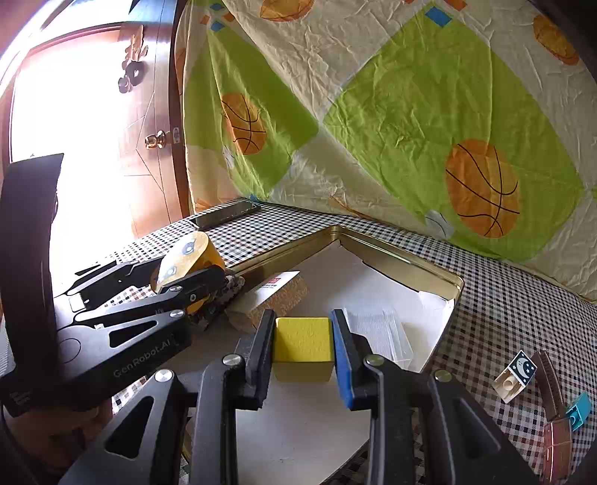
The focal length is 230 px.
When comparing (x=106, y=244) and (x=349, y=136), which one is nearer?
(x=349, y=136)

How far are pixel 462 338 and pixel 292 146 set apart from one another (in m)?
0.45

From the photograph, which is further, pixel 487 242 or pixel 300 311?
pixel 487 242

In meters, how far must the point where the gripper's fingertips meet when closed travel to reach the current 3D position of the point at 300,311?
0.11

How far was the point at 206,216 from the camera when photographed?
47.7 centimetres

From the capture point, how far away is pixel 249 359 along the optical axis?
78 millimetres

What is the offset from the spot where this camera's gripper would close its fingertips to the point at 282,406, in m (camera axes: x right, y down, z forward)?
(-0.015, 0.076, 0.016)

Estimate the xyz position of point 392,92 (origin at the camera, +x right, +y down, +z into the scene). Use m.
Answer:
(0.148, -0.267, 0.280)

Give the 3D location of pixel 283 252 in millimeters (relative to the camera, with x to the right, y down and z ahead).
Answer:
(-21, -5, 276)

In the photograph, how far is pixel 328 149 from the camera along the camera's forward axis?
0.41m

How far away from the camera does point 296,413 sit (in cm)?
14.1

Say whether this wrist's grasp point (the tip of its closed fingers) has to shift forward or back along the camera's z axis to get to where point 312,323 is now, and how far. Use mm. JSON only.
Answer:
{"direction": "back", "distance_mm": 24}

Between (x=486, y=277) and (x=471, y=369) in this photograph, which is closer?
(x=471, y=369)

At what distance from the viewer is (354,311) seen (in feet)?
0.68

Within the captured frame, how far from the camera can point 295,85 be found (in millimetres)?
360

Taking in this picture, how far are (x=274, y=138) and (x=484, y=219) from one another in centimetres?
44.3

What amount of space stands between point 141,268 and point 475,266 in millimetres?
448

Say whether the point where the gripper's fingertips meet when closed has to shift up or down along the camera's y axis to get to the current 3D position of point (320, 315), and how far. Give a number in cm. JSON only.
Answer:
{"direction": "down", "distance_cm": 2.4}

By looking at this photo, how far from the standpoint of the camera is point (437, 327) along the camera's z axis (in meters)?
0.20

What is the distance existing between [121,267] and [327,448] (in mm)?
199

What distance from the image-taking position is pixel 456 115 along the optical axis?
24.3cm

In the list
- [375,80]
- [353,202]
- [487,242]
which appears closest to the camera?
[375,80]

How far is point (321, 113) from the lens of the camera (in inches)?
14.65

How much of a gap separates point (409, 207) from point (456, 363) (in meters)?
0.29

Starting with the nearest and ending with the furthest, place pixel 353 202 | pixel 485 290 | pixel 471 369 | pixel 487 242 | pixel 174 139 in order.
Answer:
pixel 471 369 < pixel 485 290 < pixel 487 242 < pixel 353 202 < pixel 174 139

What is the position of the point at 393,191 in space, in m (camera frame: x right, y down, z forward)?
(0.168, -0.119, 0.385)

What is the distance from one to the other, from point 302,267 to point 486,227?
0.32m
